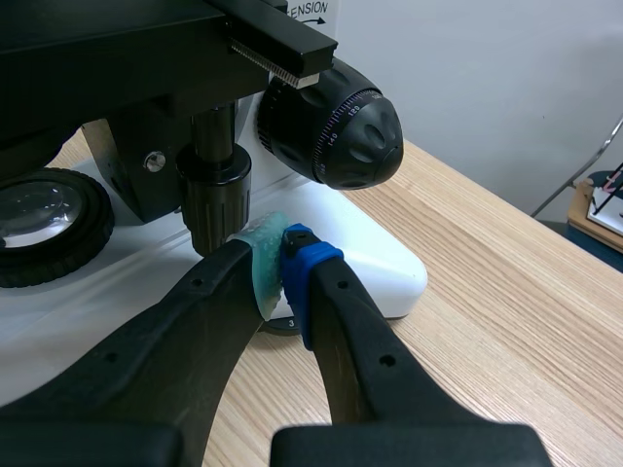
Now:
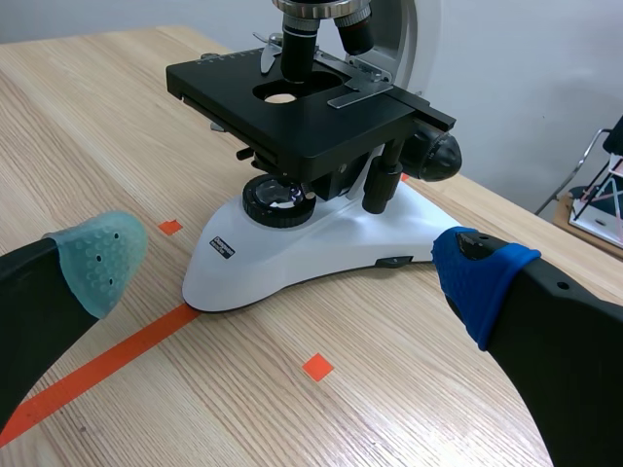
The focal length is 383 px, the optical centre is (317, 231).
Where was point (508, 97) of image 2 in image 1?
[522, 61]
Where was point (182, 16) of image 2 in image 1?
out of view
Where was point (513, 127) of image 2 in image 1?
[526, 99]
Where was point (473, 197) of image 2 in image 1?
[455, 196]
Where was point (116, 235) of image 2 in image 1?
moved
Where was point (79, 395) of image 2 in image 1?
out of view
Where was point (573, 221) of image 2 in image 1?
[593, 215]
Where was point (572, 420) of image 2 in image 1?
on the gripper
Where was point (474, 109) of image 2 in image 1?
[480, 76]
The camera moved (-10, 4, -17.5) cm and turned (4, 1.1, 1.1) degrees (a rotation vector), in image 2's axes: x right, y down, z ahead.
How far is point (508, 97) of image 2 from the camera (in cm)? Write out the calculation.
In image 1: (522, 61)
Lens distortion: small
Without the rotation = (522, 61) rotated by (-4, -1.1, -1.1) degrees = (504, 90)
Parallax in y = 90 − 97 = -7 px, too small to triangulate
Depth ≈ 121.3 cm
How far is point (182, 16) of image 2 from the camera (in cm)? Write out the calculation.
In image 1: out of view, so can't triangulate
Depth ≈ 115.3 cm
